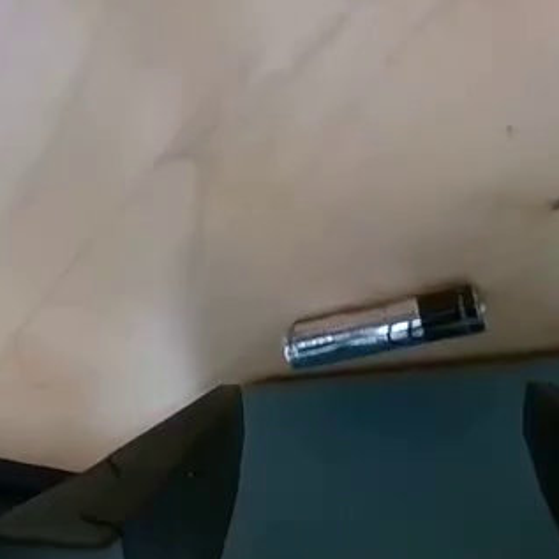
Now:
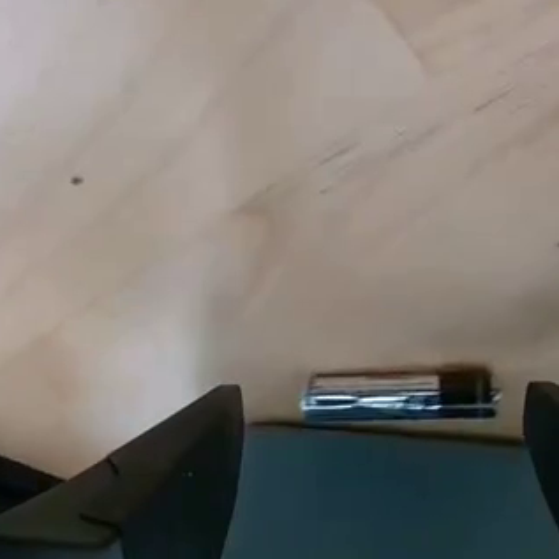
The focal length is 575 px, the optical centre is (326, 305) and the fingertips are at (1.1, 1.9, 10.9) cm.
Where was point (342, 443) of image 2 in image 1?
[332, 387]
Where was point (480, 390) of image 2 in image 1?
[462, 306]
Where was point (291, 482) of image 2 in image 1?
[291, 434]
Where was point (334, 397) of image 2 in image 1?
[316, 341]
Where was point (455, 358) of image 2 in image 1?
[431, 275]
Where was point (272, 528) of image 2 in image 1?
[278, 482]
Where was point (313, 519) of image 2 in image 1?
[317, 466]
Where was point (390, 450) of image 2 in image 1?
[381, 386]
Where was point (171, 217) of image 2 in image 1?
[98, 179]
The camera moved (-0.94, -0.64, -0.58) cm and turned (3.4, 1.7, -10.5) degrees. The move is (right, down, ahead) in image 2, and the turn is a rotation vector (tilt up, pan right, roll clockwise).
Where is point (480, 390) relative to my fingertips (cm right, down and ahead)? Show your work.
Match in image 1: (462, 306)
Lens distortion: small
Without the rotation = (462, 306) rotated by (-3.4, -1.7, 10.5) degrees = (439, 363)
Parallax in x = 439 - 480 = -41 px
Pixels from centre = 439 - 326 = 113 px
Depth = (focal length * move right - pixels from centre * move ahead) / parallax = (575 * (-0.94) - 113 * (-0.58)) / (-41) = (-540.5 - (-65.54)) / (-41) = -474.96 / (-41) = 11.6 cm
Right of the camera = (x - centre x) * depth / focal length = (480 - 326) * 11.6 / 575 = 3.1 cm
Down from the camera = (y - centre y) * depth / focal length = (390 - 305) * 11.6 / 575 = 1.7 cm
Offset = (right, down, depth) - fingertips = (3.1, 1.7, 11.6) - (1.1, 1.9, 10.9) = (2.0, -0.2, 0.7) cm
Between the fingers? maybe
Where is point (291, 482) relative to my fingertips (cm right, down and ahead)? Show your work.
Match in image 1: (291, 434)
Lens distortion: small
Without the rotation = (291, 434) rotated by (-3.4, -1.7, 10.5) degrees = (247, 460)
Parallax in x = 247 - 291 = -44 px
Pixels from centre = 247 - 326 = -79 px
Depth = (focal length * move right - pixels from centre * move ahead) / parallax = (575 * (-0.94) - (-79) * (-0.58)) / (-44) = (-540.5 - 45.82) / (-44) = -586.32 / (-44) = 13.3 cm
Right of the camera = (x - centre x) * depth / focal length = (291 - 326) * 13.3 / 575 = -0.8 cm
Down from the camera = (y - centre y) * depth / focal length = (482 - 305) * 13.3 / 575 = 4.1 cm
Offset = (right, down, depth) - fingertips = (-0.8, 4.1, 13.3) - (1.1, 1.9, 10.9) = (-1.9, 2.2, 2.4) cm
Between the fingers? no
